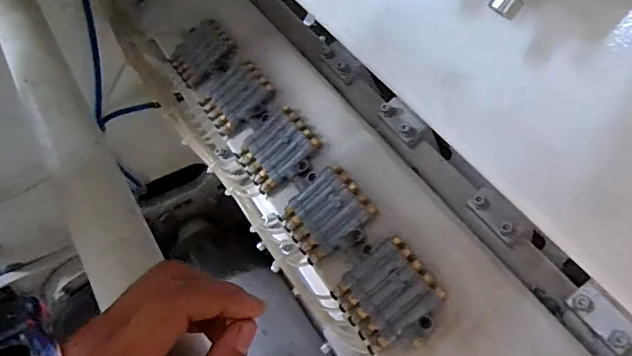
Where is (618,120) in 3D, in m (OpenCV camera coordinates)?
(0.115, -0.022, 0.176)

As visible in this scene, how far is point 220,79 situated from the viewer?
0.630 metres

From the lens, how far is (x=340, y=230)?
0.482 meters

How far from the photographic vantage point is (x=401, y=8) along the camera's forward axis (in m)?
0.241

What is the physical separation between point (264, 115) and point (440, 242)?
26.5cm

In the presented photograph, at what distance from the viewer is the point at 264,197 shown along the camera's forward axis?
553mm

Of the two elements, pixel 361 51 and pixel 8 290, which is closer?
pixel 361 51

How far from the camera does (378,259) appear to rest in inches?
17.81

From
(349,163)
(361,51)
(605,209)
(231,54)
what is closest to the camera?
(605,209)

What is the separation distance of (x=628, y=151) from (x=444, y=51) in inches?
3.55

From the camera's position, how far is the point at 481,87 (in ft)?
0.691

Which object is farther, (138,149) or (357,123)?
(138,149)

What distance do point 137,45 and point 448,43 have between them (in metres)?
0.649

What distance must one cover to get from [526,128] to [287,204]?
0.351m

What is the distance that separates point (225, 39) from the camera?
0.654m

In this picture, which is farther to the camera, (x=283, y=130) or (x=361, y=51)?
(x=283, y=130)

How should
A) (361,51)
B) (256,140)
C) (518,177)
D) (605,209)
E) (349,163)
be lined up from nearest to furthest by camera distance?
(605,209) < (518,177) < (361,51) < (349,163) < (256,140)

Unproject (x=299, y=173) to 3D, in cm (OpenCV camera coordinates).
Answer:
(-1.9, -0.6, 53.0)

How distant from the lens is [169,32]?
747mm

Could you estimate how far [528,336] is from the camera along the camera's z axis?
1.314 feet

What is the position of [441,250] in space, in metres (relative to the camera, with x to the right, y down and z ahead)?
(0.120, 0.069, 0.446)

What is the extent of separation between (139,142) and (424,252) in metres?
0.749

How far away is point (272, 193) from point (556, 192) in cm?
38.4
